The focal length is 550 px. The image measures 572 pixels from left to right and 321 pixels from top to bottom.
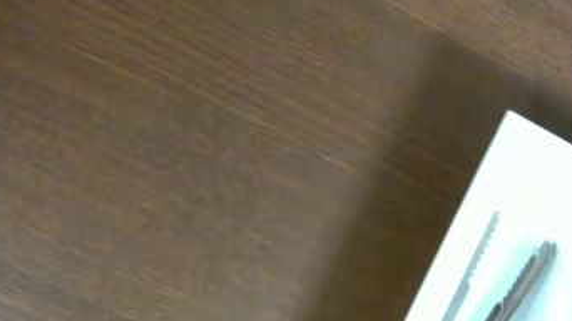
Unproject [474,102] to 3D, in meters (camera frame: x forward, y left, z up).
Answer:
(0.338, -0.116, 0.036)

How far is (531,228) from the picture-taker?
1.099 feet

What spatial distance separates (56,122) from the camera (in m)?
0.31

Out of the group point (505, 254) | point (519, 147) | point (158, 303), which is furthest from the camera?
point (505, 254)

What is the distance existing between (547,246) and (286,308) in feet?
0.54

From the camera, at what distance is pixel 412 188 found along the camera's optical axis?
0.33 meters

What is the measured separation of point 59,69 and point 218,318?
0.560 feet

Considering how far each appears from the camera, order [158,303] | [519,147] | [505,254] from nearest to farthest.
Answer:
[519,147] < [158,303] < [505,254]

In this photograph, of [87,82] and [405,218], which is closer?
[87,82]

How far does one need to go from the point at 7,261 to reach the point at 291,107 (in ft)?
0.61

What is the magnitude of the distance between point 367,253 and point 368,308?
0.03 metres

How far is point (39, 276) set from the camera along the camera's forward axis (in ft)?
1.00

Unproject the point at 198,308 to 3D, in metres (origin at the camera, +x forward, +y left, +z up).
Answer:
(0.317, 0.052, -0.087)

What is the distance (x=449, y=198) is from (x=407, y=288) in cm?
6.1

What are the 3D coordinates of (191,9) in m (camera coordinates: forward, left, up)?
(0.316, 0.055, 0.088)

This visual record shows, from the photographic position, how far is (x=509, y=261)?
0.34 m

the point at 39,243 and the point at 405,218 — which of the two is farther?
the point at 405,218

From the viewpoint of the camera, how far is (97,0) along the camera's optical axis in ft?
1.02

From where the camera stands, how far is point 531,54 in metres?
0.34

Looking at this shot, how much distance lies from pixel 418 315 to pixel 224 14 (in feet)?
0.66

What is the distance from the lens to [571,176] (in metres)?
0.30

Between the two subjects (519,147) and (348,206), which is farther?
(348,206)

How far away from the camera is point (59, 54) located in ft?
1.01
